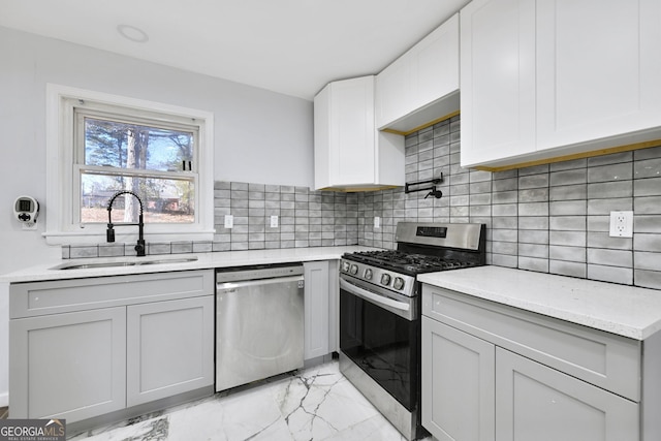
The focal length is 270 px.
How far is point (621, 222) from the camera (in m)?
1.23
